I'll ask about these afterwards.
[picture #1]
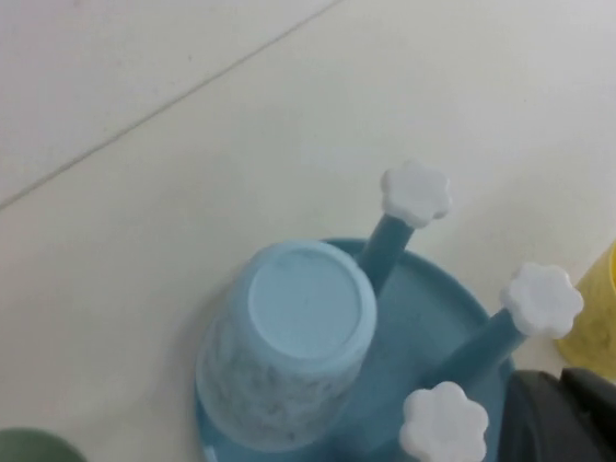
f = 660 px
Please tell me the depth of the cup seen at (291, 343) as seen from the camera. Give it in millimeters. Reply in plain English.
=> 272 mm.
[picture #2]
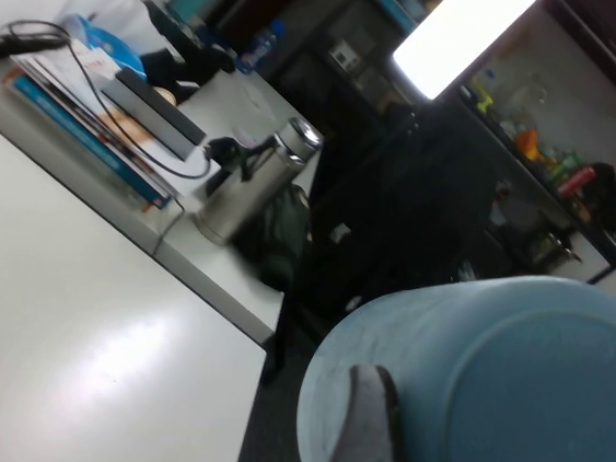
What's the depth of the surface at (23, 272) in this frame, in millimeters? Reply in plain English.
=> Roughly 752 mm from the viewpoint.
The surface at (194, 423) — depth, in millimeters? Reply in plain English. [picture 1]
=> About 379 mm from the camera.
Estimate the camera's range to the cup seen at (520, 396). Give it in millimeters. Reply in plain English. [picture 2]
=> About 100 mm.
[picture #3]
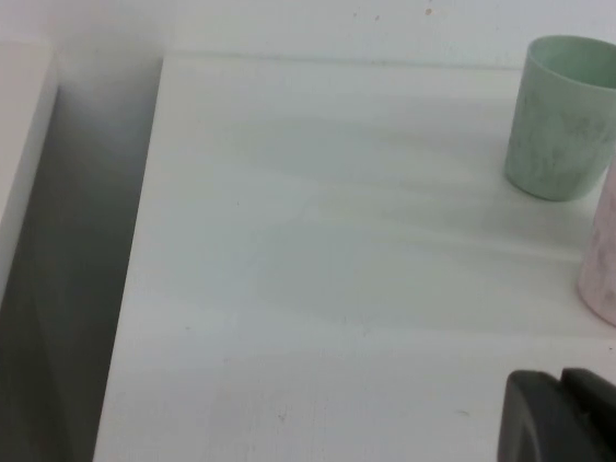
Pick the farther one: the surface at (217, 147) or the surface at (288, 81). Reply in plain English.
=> The surface at (288, 81) is the more distant one.
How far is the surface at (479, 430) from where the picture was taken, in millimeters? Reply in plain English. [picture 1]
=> About 254 mm from the camera.
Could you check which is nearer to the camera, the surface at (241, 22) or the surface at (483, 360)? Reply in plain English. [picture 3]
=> The surface at (483, 360) is nearer.
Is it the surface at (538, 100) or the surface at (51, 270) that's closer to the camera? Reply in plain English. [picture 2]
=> The nearer one is the surface at (51, 270).
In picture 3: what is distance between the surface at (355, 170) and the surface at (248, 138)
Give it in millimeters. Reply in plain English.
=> Estimated: 79 mm.
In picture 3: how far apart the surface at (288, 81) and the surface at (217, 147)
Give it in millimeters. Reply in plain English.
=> I get 121 mm.
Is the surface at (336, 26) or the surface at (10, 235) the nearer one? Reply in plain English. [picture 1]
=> The surface at (10, 235) is closer to the camera.
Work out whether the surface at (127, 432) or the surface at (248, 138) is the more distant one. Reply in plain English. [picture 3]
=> The surface at (248, 138) is further.
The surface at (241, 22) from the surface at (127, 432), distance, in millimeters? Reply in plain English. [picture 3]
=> Somewhere around 385 mm.
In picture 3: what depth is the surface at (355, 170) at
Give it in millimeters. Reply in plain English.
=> About 446 mm.
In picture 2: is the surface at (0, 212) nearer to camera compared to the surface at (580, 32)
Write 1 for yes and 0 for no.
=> 1
